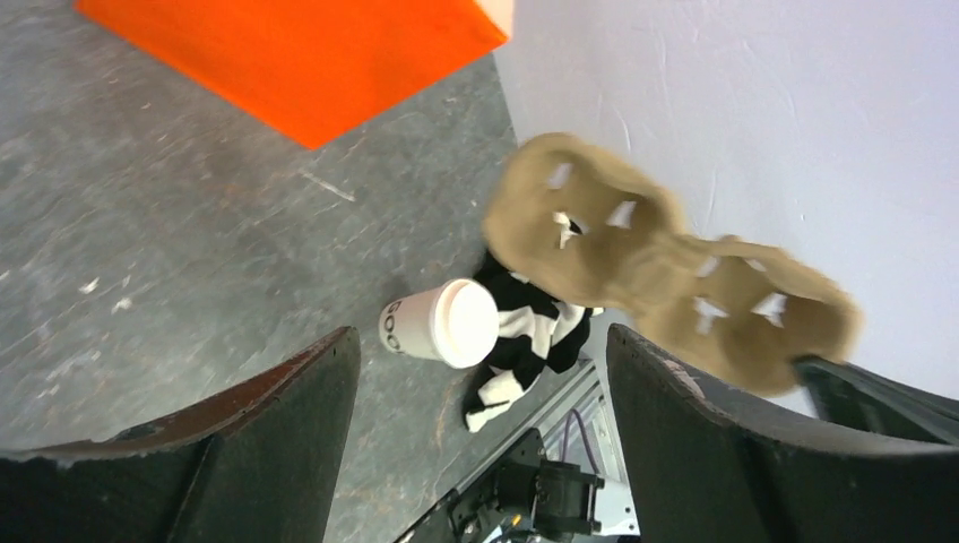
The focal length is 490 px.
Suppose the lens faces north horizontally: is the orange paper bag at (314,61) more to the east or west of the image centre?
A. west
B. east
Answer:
A. west
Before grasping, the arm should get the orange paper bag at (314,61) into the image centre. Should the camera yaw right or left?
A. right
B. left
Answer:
B. left
